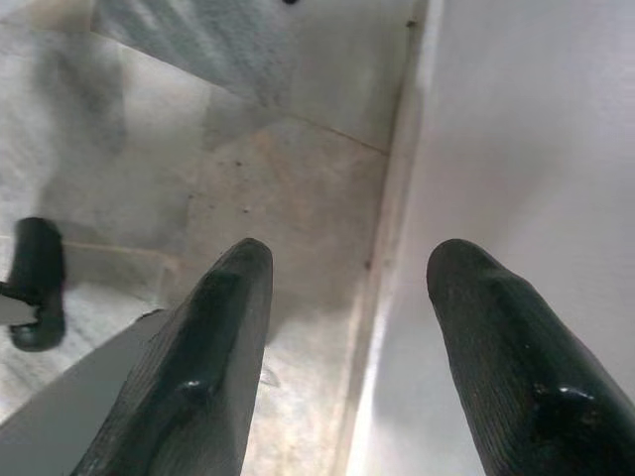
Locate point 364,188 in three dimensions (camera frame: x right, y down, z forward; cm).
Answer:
(7.1, -6.9, 62.7)

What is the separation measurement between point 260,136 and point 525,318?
0.59m

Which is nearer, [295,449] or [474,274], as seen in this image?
[474,274]

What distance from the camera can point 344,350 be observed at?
62.5 cm

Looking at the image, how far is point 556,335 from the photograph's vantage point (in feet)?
0.21

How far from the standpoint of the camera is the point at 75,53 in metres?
0.59

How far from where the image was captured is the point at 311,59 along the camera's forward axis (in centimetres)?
61.6

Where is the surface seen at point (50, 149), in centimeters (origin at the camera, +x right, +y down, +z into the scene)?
(-39.4, -12.3, 59.0)

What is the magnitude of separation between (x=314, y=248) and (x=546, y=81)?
0.40 metres

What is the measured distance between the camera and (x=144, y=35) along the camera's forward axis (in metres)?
0.60

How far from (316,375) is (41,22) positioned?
663 millimetres

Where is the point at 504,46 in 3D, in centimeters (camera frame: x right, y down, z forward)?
(16.2, -16.4, 35.2)

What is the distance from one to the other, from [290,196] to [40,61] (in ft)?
1.35

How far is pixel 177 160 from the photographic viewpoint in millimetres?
605

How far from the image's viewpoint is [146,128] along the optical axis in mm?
600

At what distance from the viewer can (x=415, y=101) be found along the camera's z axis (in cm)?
58.5

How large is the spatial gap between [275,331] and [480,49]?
1.513 feet

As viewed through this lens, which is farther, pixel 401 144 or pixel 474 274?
pixel 401 144

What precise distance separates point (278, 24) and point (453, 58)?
0.28 meters

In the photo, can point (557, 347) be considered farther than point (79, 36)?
No

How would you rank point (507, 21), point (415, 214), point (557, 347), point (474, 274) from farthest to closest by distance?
point (415, 214), point (507, 21), point (474, 274), point (557, 347)

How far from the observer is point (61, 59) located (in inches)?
23.25

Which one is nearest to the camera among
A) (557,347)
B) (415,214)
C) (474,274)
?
(557,347)
